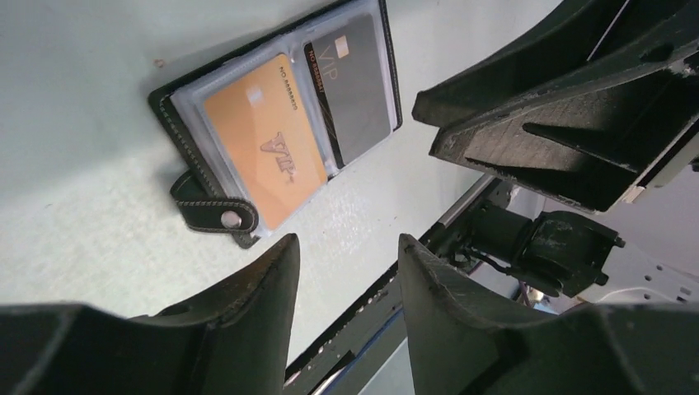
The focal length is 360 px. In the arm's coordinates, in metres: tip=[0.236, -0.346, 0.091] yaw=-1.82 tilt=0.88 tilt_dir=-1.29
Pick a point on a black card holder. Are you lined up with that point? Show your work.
Black card holder: pixel (204, 205)
Spot straight below the gripper: (254, 190)
Gap right in the picture: about -0.032 m
Gap up in the picture: about 0.006 m (measured in the arm's xy plane; from this camera angle, the point appears below the landing spot)
Picture right, in the arm's axes = (cos(yaw), sin(yaw)) = (cos(-1.82), sin(-1.82)) = (-0.247, -0.969)
Picture up, in the arm's axes = (-sin(yaw), cos(yaw)) = (0.969, -0.247)
Move = gap right * picture right + gap up * picture up = -0.032 * (-0.247, -0.969) + 0.006 * (0.969, -0.247) = (0.014, 0.030) m
Goal = tip + move = (0.236, -0.346) + (0.014, 0.030) = (0.250, -0.316) m
Length of the move = sqrt(0.014^2 + 0.030^2) = 0.033 m
Lined up (within 0.02 m)? 0.033 >= 0.02, so no
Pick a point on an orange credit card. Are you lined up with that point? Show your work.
Orange credit card: pixel (255, 111)
Spot straight below the gripper: (254, 190)
Gap right in the picture: about 0.007 m
Gap up in the picture: about 0.042 m
Picture right, in the arm's axes = (cos(yaw), sin(yaw)) = (cos(-1.82), sin(-1.82)) = (-0.247, -0.969)
Picture up, in the arm's axes = (-sin(yaw), cos(yaw)) = (0.969, -0.247)
Move = gap right * picture right + gap up * picture up = 0.007 * (-0.247, -0.969) + 0.042 * (0.969, -0.247) = (0.039, -0.017) m
Goal = tip + move = (0.236, -0.346) + (0.039, -0.017) = (0.275, -0.363) m
Length of the move = sqrt(0.039^2 + (-0.017)^2) = 0.043 m
Lined up (within 0.02 m)? 0.043 >= 0.02, so no
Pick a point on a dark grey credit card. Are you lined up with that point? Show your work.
Dark grey credit card: pixel (343, 61)
Spot straight below the gripper: (254, 190)
Gap right in the picture: about 0.071 m
Gap up in the picture: about 0.060 m
Picture right, in the arm's axes = (cos(yaw), sin(yaw)) = (cos(-1.82), sin(-1.82)) = (-0.247, -0.969)
Picture up, in the arm's axes = (-sin(yaw), cos(yaw)) = (0.969, -0.247)
Move = gap right * picture right + gap up * picture up = 0.071 * (-0.247, -0.969) + 0.060 * (0.969, -0.247) = (0.041, -0.084) m
Goal = tip + move = (0.236, -0.346) + (0.041, -0.084) = (0.277, -0.430) m
Length of the move = sqrt(0.041^2 + (-0.084)^2) = 0.093 m
Lined up (within 0.02 m)? 0.093 >= 0.02, so no
